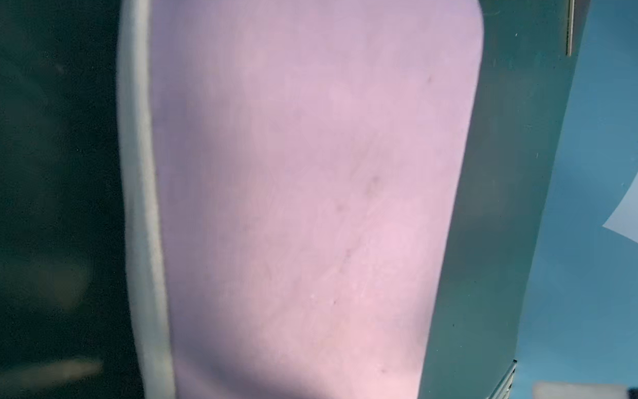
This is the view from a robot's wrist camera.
1. Does the gap between the lens and pixel <599, 191> exceed 33 cm? Yes or no?
yes
2. Determine the additional camera distance of pixel <632, 266> over pixel <529, 85>.
About 16.4 cm further away.
3. How far back from the lens is pixel <367, 189>?
Roughly 8.2 cm from the viewpoint.
4. From this vantage point, how far off is pixel <602, 175>?
49.9 cm, roughly.
5. For this image, determine the depth of pixel <631, 221>.
Its depth is about 48.3 cm.
6. what depth is pixel <27, 258> at
I'd say 6.4 cm.
